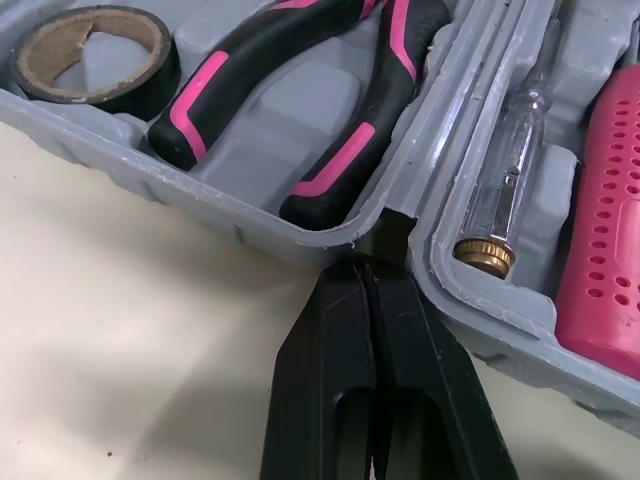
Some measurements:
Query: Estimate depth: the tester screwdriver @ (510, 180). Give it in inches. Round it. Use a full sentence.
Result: From the viewpoint of this photo, the tester screwdriver @ (510, 180) is 4in away.
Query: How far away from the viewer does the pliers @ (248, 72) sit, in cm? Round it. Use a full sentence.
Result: The camera is separated from the pliers @ (248, 72) by 11cm.
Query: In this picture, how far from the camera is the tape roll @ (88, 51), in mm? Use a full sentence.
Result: From where the picture was taken, the tape roll @ (88, 51) is about 116mm away.
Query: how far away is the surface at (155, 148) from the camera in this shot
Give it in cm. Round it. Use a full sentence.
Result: In this image, the depth of the surface at (155, 148) is roughly 10cm.
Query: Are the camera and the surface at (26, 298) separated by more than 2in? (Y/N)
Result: Y
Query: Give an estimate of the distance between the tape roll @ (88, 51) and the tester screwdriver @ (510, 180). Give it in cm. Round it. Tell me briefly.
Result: Straight-line distance, the tape roll @ (88, 51) to the tester screwdriver @ (510, 180): 13cm.
